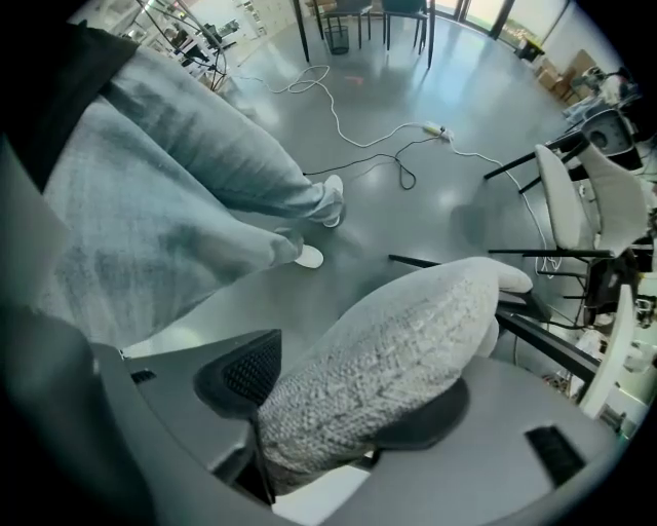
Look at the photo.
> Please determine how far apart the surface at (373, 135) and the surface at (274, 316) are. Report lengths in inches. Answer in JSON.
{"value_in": 48.4}
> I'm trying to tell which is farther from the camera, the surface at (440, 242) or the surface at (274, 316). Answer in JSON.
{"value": "surface at (274, 316)"}
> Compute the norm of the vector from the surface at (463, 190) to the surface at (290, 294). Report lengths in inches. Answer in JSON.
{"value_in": 44.8}
